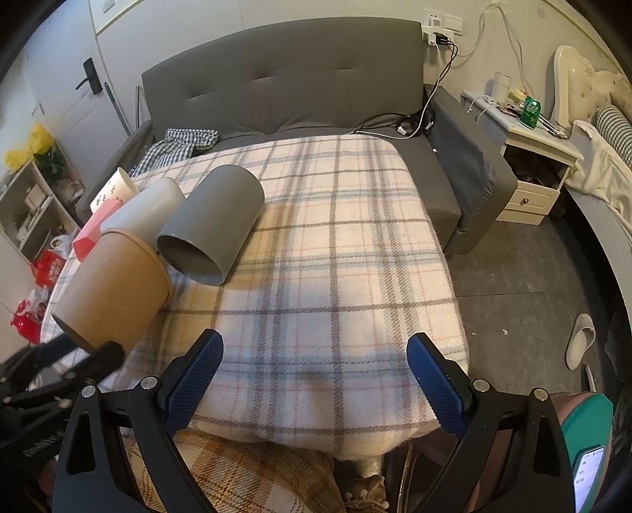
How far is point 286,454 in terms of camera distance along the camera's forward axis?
15.8 cm

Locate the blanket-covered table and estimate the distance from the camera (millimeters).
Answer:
(336,257), 218 millimeters

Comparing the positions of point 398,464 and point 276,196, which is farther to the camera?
point 398,464

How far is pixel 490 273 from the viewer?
730 millimetres

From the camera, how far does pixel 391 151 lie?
12.48 inches

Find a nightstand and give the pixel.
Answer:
(529, 174)

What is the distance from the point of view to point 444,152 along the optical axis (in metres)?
0.611

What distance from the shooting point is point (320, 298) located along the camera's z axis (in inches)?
7.71

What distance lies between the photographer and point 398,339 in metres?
0.168

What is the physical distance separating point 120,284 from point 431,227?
0.927 ft

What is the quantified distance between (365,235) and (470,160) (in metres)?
0.481

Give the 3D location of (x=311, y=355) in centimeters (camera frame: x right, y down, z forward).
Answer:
(-0.3, 6.6, 16.8)

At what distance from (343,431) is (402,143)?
81.8cm

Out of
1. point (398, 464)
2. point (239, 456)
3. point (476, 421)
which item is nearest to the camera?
point (476, 421)

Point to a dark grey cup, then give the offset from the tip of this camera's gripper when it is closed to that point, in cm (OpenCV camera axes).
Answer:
(213, 225), offset (-8.1, -6.7, 4.7)

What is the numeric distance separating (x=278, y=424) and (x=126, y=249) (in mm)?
169

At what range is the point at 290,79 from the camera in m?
0.683

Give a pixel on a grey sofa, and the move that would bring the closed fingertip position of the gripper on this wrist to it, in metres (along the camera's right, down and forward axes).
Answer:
[296, 87], offset (-0.070, -0.676, 0.575)

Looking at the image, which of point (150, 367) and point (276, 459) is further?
point (150, 367)

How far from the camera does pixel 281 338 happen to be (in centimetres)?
17.8

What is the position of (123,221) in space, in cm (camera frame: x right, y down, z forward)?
(-20.2, -4.6, 19.4)
